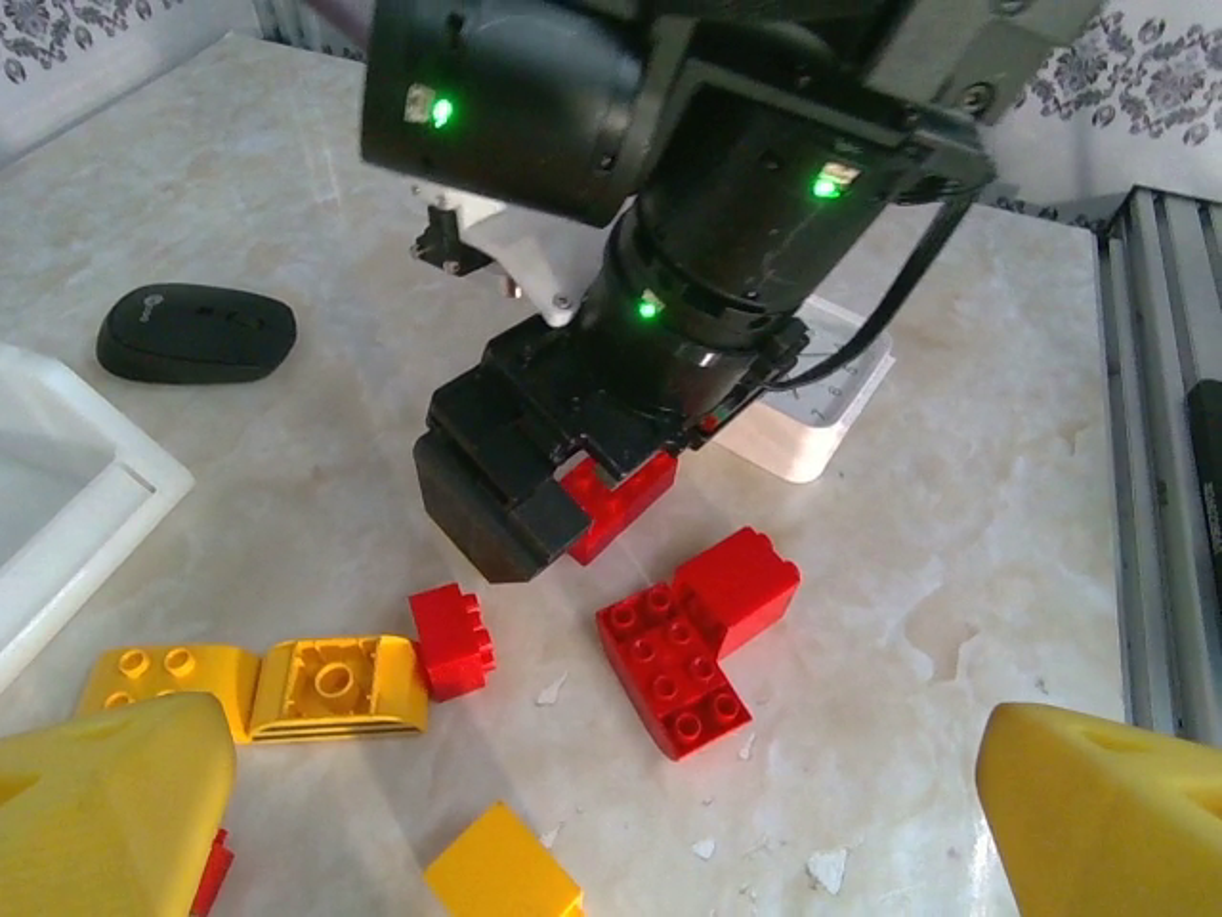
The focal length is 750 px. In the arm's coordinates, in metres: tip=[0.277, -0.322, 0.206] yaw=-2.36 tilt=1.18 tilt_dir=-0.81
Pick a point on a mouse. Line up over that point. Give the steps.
Mouse: at (197, 333)
Where the gripper would land: below the picture
Offset right in the picture ≈ -0.195 m
Offset up in the picture ≈ 0.258 m
Picture right, in the arm's axes = (cos(yaw), sin(yaw)) = (cos(-2.36), sin(-2.36)) = (-0.710, -0.704)
Picture up, in the arm's axes = (-sin(yaw), cos(yaw)) = (0.704, -0.710)
Move = offset right * picture right + offset up * picture up = -0.195 * (-0.710, -0.704) + 0.258 * (0.704, -0.710) = (0.320, -0.046) m
New position = tip + move = (0.277, -0.322) + (0.320, -0.046) = (0.597, -0.368) m
Length of the move = sqrt(0.320^2 + (-0.046)^2) = 0.323 m
Lined up already (within 0.02 m)? 0.323 >= 0.02, so no
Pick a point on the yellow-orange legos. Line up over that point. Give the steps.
Yellow-orange legos: at (344, 684)
Where the gripper would land: below the picture
Offset right in the picture ≈ -0.085 m
Offset up in the picture ≈ 0.083 m
Picture right, in the arm's axes = (cos(yaw), sin(yaw)) = (cos(-2.36), sin(-2.36)) = (-0.710, -0.704)
Picture up, in the arm's axes = (-sin(yaw), cos(yaw)) = (0.704, -0.710)
Move = offset right * picture right + offset up * picture up = -0.085 * (-0.710, -0.704) + 0.083 * (0.704, -0.710) = (0.119, 0.001) m
New position = tip + move = (0.277, -0.322) + (0.119, 0.001) = (0.396, -0.321) m
Length of the move = sqrt(0.119^2 + 0.001^2) = 0.119 m
Lined up already (within 0.02 m)? 0.119 >= 0.02, so no
